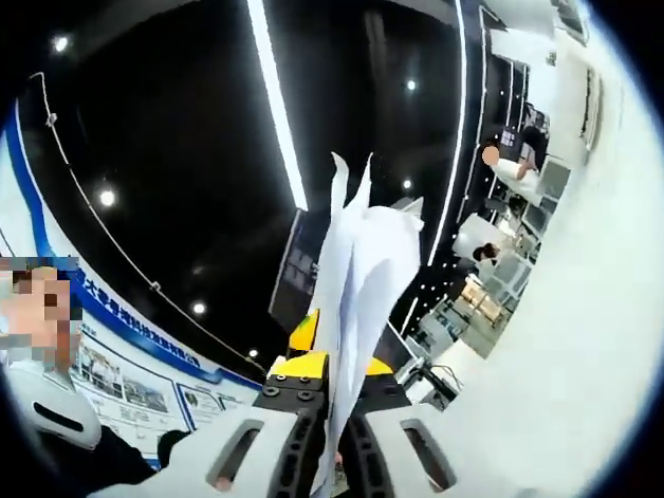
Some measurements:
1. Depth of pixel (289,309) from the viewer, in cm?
100.6 centimeters
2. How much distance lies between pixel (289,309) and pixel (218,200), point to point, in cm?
151.7 centimeters
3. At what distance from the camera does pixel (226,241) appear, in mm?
2235 millimeters
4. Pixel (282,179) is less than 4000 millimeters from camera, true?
yes
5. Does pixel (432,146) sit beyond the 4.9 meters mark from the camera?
no
